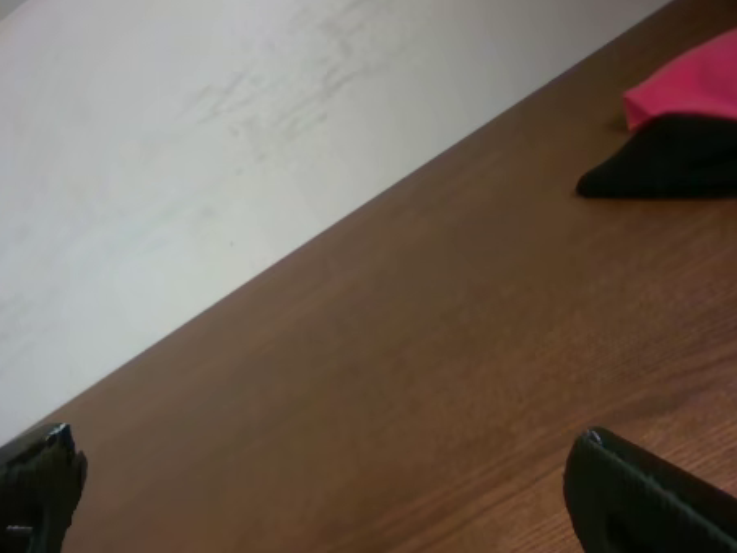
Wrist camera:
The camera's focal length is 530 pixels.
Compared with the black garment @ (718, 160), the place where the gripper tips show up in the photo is lower.
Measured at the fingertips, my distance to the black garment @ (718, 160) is 0.360 m.
